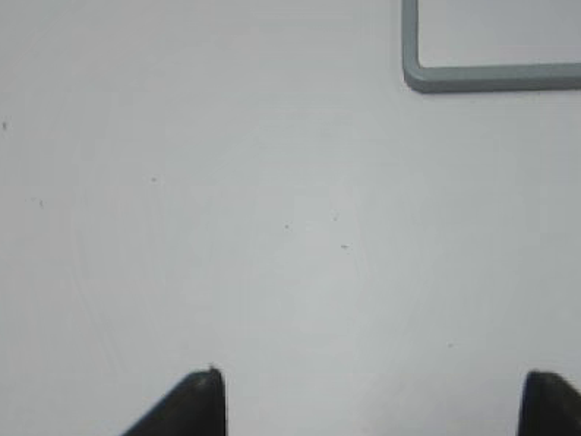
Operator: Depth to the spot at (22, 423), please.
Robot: about 0.335 meters
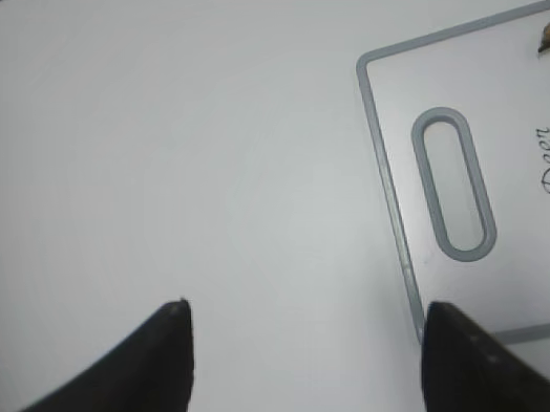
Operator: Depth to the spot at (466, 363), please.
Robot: about 0.090 meters
